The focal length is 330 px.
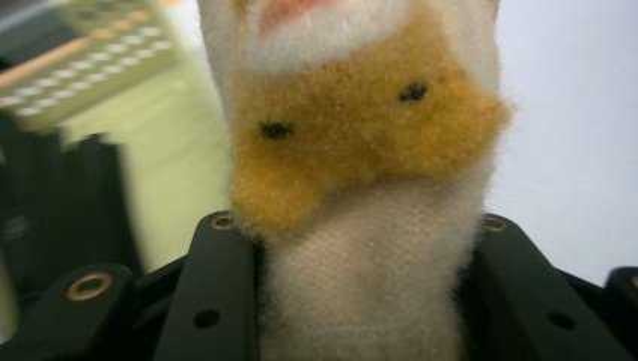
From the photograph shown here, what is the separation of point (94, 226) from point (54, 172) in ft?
0.196

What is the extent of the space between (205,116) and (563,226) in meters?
0.284

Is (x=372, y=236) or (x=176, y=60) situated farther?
(x=176, y=60)

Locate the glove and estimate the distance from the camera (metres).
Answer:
[361, 173], 0.063 metres

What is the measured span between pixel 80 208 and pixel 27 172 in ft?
0.189

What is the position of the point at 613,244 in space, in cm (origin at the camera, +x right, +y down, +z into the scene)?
(20.3, 4.4, 22.4)

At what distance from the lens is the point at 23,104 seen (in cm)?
25.9

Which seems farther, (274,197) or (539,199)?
(539,199)

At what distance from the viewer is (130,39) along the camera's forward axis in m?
0.261

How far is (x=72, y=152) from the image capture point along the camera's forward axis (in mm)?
247

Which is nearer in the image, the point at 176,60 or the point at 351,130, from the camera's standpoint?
the point at 351,130

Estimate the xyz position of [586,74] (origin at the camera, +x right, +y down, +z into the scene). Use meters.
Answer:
(0.218, -0.087, 0.264)

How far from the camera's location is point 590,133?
24.9 cm

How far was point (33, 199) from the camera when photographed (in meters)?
0.233

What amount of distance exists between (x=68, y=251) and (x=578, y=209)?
356mm

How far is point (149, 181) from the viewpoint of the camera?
0.837ft

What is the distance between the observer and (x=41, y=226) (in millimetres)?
225

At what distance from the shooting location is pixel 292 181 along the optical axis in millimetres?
65
